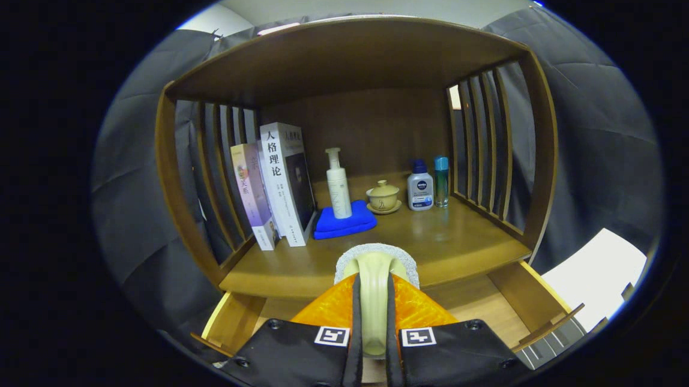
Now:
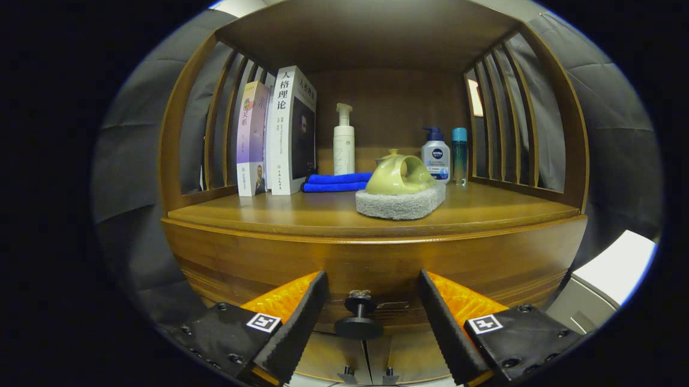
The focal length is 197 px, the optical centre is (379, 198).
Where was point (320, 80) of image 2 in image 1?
[301, 109]
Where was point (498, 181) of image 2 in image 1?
[475, 205]
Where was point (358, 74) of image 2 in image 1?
[338, 100]
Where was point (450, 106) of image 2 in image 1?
[432, 124]
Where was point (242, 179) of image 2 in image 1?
[261, 238]
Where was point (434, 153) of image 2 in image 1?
[419, 185]
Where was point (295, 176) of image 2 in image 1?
[304, 225]
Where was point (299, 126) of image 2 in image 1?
[295, 180]
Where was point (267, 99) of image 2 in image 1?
[258, 157]
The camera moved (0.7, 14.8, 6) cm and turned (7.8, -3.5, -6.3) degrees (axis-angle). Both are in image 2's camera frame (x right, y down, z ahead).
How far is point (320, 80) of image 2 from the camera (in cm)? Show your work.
In image 1: (301, 109)
Lens distortion: too large to triangulate
Estimated depth ≈ 43.6 cm
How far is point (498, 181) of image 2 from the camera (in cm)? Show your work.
In image 1: (475, 205)
Lens distortion: too large to triangulate
Estimated depth ≈ 35.4 cm
